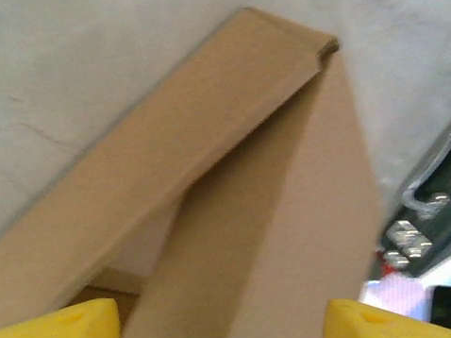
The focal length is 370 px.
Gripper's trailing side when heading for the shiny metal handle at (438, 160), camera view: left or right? left
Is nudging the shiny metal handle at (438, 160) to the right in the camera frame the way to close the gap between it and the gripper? no
